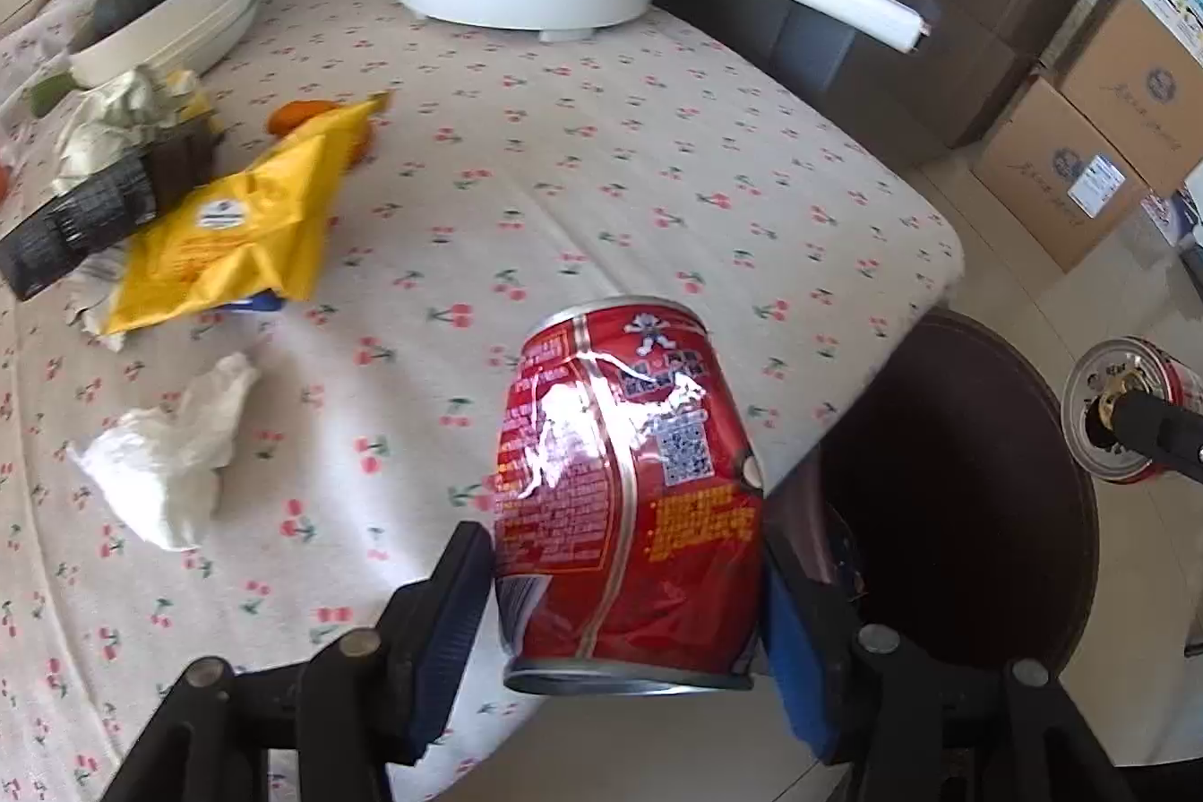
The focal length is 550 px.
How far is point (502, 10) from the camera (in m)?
0.307
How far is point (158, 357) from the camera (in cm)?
19.1
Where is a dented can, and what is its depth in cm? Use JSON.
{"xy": [627, 486], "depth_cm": 9.6}
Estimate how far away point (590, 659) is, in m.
0.088
